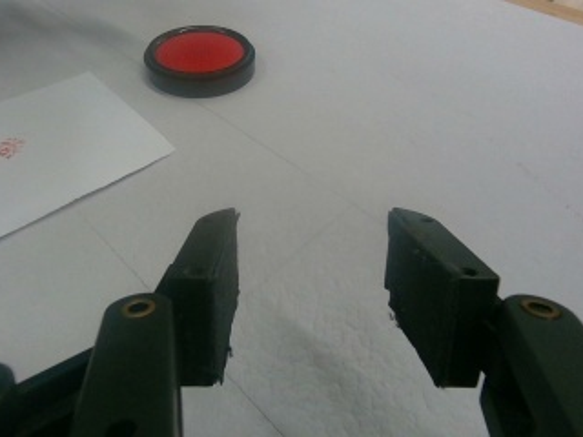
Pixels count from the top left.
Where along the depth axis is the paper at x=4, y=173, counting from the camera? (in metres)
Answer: Its depth is about 0.182 m.
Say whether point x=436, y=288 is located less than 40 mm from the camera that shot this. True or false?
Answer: false
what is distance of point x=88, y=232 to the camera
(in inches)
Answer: It's roughly 6.4 in from the lens.
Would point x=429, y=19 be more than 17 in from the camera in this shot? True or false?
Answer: false
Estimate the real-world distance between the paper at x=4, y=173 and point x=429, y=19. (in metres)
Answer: About 0.315 m apart.
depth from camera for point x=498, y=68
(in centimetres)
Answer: Close to 27.2 cm.
